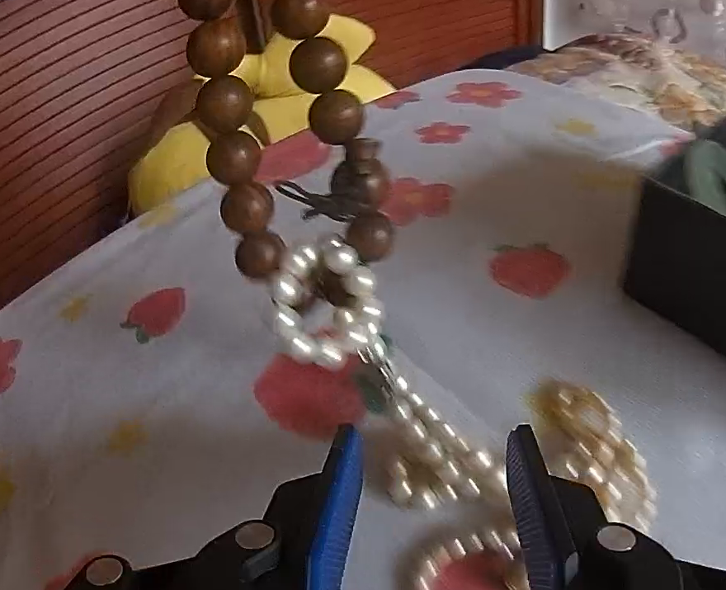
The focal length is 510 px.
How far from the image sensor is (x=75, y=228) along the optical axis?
0.726 m

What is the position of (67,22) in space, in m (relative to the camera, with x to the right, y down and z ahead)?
(-0.439, -0.387, 0.562)

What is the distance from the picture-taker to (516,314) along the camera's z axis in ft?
0.637

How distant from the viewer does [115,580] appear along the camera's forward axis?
6.6 centimetres

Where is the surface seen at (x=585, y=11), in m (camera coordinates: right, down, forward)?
(0.906, -1.241, 1.786)

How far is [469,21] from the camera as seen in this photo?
1017 millimetres

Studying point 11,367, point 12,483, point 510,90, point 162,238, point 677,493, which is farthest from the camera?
point 510,90

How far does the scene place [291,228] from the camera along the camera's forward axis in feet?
0.864

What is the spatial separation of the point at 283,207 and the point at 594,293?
0.563 feet

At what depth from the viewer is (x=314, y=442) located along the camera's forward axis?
0.551ft

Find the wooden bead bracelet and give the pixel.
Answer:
(280,106)

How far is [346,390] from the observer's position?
0.596ft

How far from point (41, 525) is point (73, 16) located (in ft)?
2.299

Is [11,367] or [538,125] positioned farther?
[538,125]

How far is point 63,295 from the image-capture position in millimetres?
262

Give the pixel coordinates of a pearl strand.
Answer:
[437,443]

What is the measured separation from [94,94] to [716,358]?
80.2 centimetres

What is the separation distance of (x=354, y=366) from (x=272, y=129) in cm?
49.4

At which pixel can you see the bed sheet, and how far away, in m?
[124, 384], 0.203 m

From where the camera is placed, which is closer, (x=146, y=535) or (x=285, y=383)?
(x=146, y=535)
